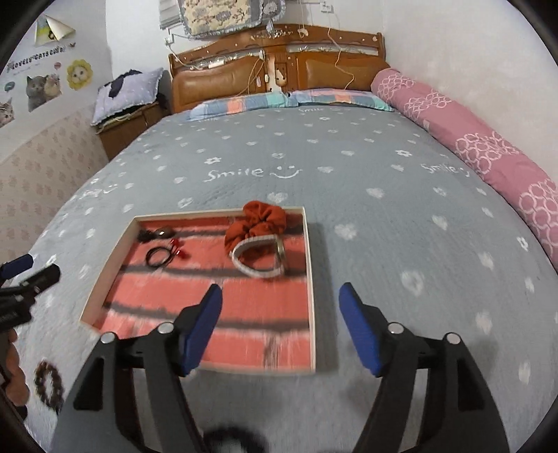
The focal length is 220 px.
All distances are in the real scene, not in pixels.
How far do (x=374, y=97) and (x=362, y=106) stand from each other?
0.154 m

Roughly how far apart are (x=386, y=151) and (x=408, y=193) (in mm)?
243

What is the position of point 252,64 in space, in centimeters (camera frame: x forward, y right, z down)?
(123.9, -20.2, -121.6)

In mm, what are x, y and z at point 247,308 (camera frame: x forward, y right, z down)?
(244, -39, 95)

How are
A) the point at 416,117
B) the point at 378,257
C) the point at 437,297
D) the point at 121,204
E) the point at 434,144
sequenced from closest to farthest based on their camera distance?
the point at 437,297
the point at 378,257
the point at 121,204
the point at 434,144
the point at 416,117

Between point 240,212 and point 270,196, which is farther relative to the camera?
point 270,196

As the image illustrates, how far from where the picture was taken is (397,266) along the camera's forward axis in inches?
10.58

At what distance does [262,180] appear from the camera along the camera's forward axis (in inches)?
18.46

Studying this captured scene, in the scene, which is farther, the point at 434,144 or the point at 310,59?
the point at 310,59

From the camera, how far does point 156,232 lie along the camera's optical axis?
0.343 metres

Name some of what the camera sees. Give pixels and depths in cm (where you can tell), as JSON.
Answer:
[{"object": "beaded bracelet", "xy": [49, 387]}, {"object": "tray", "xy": [307, 279], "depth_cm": 25.0}]

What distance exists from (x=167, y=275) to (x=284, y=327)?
18.6 cm

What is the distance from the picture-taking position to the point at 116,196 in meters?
0.504

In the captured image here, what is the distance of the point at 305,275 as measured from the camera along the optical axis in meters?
0.274

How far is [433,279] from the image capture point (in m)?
0.241

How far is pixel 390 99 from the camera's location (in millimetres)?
1022

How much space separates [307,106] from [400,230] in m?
1.033

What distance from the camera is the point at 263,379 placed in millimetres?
181
